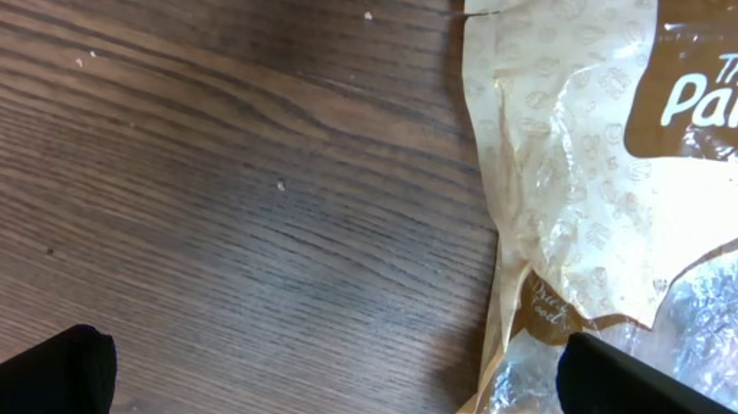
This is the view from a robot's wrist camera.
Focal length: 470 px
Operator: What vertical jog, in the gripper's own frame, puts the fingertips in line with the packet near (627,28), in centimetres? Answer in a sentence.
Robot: For the arm to point straight at the packet near (627,28), its up/down shift in the gripper's own frame is 5.8 cm up.
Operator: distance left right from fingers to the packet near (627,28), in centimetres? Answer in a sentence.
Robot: Relative to the jaws, the side-to-side position of the packet near (627,28) is 7.2 cm right.
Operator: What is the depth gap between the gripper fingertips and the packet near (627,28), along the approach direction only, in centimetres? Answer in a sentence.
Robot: The along-axis distance from the fingertips to the packet near (627,28) works out to 4.6 cm.
